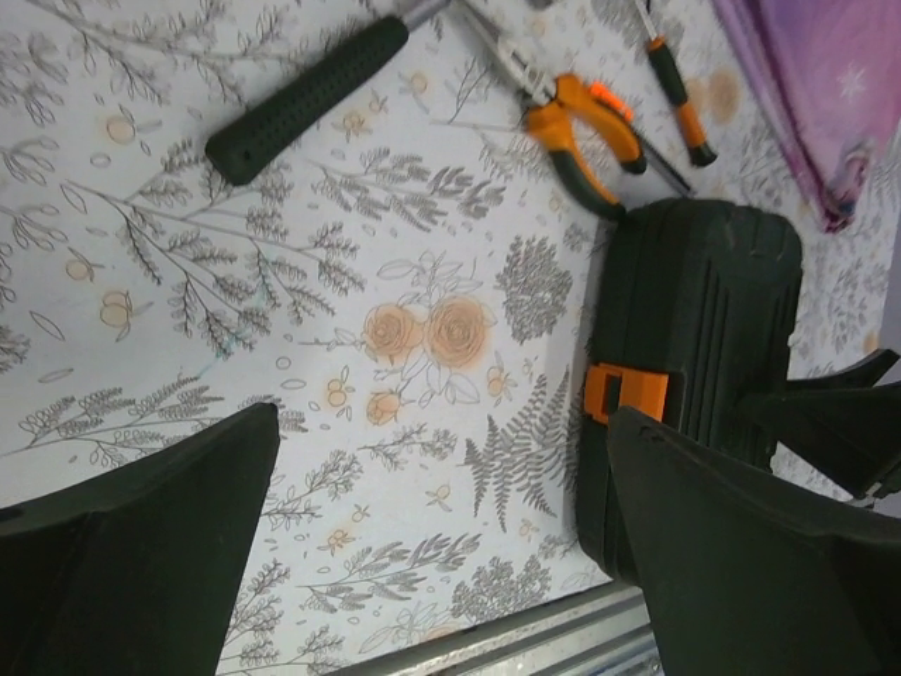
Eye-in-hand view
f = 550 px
Where should a robot be, right or left of the black tool case at (701, 273), to pull it away from the side edge of the picture it's nearest?

left

To bring the black-and-orange handle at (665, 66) within the gripper's grasp, should the gripper travel toward the camera image's left side?

no

